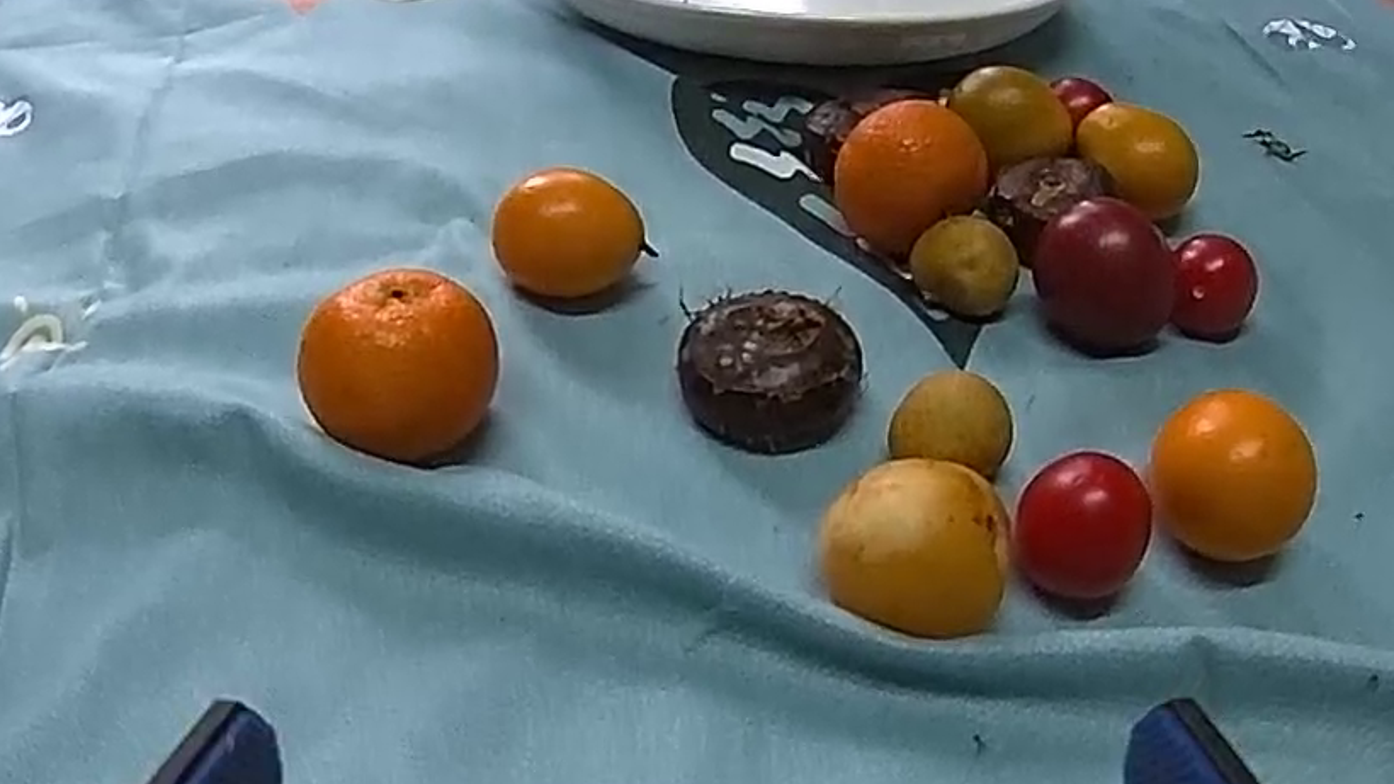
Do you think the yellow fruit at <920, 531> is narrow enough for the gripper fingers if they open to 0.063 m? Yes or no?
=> Yes.
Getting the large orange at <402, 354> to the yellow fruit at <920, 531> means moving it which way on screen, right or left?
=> Right.
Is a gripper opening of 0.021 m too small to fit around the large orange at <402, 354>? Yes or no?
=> Yes.
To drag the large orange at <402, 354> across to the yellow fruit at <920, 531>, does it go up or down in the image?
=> Down.
